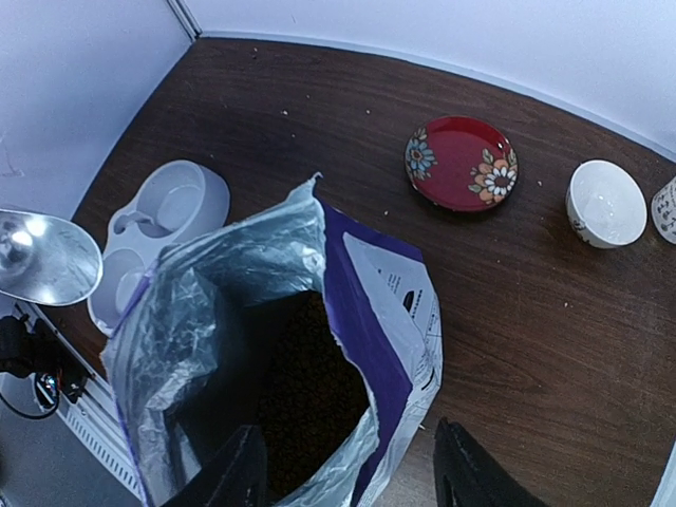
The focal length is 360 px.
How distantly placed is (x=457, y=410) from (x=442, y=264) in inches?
7.05

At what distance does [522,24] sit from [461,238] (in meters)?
0.342

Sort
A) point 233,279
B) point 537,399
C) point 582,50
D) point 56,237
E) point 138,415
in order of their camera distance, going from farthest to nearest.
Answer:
1. point 582,50
2. point 537,399
3. point 233,279
4. point 56,237
5. point 138,415

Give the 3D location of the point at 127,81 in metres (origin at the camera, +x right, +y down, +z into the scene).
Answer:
(-0.479, -0.375, 0.634)

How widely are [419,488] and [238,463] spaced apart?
376mm

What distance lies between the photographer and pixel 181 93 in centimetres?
63.9

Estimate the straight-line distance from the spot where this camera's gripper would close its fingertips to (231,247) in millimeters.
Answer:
121

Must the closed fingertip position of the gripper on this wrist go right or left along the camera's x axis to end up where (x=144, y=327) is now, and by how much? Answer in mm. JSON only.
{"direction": "left", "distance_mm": 94}

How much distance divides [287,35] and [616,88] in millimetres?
621

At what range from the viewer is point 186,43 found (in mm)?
738

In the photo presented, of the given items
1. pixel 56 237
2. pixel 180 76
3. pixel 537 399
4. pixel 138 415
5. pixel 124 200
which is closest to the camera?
pixel 138 415

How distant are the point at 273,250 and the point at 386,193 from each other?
307 mm

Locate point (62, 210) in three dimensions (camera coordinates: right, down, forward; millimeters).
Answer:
(-589, -85, 590)

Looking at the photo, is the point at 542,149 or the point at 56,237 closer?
the point at 56,237

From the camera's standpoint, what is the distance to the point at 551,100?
48.9 centimetres

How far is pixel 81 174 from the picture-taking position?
0.609 m

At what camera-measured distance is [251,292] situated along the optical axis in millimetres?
253

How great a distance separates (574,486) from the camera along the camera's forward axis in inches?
12.20

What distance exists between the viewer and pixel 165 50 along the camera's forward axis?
0.691 m

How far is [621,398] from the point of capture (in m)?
0.333

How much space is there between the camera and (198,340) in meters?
0.189

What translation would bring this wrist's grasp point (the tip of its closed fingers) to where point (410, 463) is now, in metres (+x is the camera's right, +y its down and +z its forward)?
(0.076, 0.192, 0.270)

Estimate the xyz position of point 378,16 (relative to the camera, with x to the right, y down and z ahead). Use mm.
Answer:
(61, -406, 527)

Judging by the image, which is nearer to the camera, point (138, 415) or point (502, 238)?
point (138, 415)

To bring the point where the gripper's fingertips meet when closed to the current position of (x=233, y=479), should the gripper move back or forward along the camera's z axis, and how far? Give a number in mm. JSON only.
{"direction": "back", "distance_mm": 25}

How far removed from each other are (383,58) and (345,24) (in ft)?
0.333

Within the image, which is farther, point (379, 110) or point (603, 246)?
point (379, 110)
